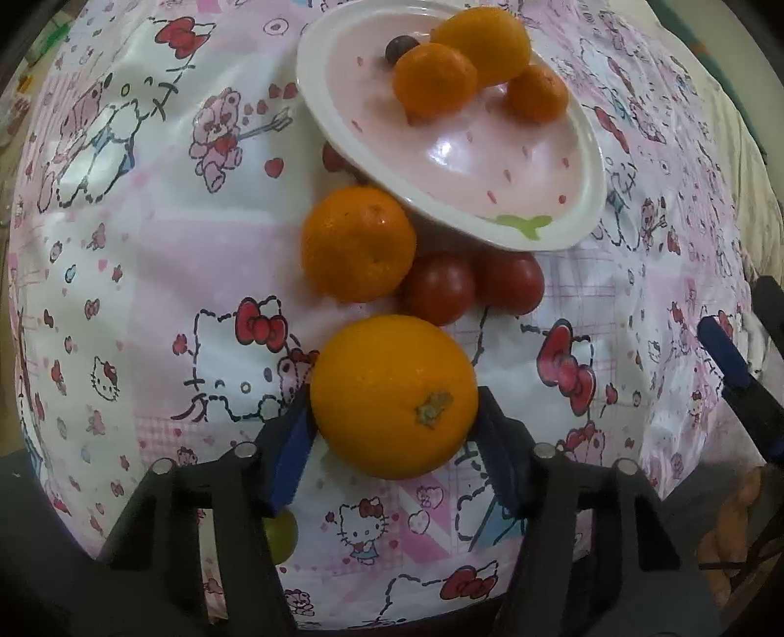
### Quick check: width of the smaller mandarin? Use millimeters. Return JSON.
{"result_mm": 42}

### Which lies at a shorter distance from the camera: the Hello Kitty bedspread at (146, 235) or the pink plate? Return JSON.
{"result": "Hello Kitty bedspread"}

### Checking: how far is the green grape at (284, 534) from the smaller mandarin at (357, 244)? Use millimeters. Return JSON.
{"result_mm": 117}

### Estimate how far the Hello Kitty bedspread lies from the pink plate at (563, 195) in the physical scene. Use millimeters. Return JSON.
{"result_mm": 219}

